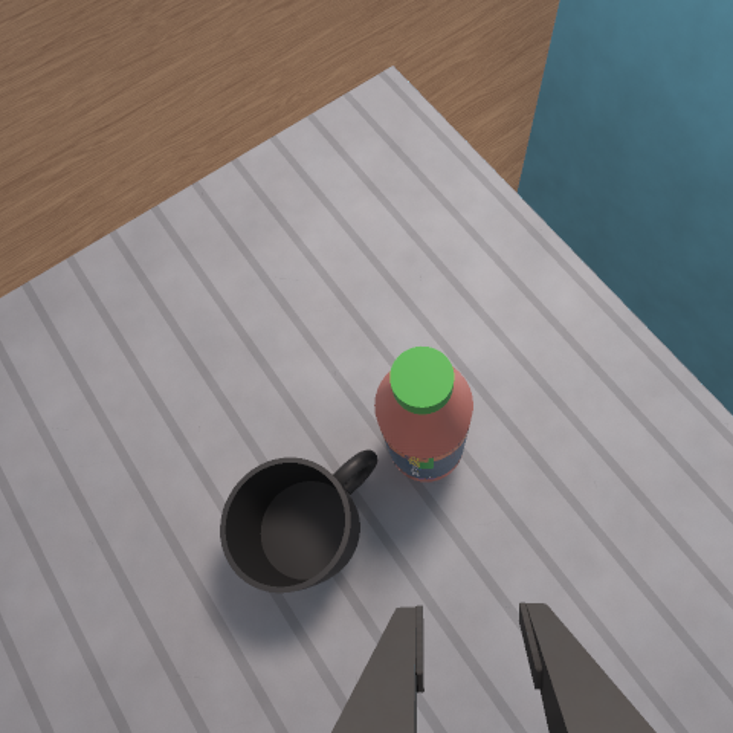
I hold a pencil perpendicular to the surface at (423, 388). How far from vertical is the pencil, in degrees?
0°

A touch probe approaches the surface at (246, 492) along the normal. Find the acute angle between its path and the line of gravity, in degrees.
88°

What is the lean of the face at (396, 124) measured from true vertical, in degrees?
90°

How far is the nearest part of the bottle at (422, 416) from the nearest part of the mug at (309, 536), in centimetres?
0.8 cm

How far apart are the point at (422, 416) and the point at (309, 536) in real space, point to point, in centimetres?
16.6 cm

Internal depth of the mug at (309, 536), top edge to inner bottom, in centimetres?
6.4 cm

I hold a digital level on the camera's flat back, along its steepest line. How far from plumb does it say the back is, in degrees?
70°

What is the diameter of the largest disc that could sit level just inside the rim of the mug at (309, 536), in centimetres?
7.0 cm

